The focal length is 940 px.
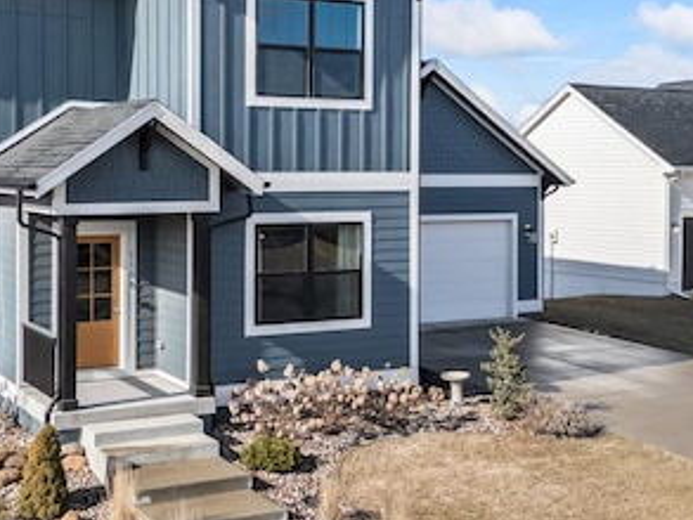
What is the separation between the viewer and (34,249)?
1227 centimetres

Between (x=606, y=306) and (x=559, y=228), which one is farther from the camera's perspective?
(x=559, y=228)

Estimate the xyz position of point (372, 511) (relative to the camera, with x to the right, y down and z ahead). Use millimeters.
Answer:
(239, 2574, 9904)

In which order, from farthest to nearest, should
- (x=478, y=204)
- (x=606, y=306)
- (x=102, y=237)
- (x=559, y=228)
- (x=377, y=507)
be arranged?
1. (x=559, y=228)
2. (x=606, y=306)
3. (x=478, y=204)
4. (x=102, y=237)
5. (x=377, y=507)

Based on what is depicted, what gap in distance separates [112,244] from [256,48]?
3419 mm

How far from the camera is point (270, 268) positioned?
1323 centimetres

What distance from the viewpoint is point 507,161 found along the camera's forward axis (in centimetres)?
2171

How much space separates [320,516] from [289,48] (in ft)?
21.5

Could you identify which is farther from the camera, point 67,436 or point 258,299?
point 258,299

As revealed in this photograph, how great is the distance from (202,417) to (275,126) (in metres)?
4.08

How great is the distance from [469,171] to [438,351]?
15.8 ft

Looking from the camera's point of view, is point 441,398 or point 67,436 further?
point 441,398

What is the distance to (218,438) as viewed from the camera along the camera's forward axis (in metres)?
11.8

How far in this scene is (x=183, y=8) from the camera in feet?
39.9

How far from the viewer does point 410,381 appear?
47.4 feet

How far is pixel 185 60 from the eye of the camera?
1215 cm

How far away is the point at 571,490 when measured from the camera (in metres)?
10.8

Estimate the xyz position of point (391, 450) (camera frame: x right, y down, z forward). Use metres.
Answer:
(0.52, 2.35, 11.97)

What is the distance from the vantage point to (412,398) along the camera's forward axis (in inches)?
523

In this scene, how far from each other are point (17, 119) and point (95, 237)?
203 centimetres

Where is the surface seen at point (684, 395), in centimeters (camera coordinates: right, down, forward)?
(512, 205, 1533)

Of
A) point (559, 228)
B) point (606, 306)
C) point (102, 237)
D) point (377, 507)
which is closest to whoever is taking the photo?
point (377, 507)

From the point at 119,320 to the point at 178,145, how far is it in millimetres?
3061
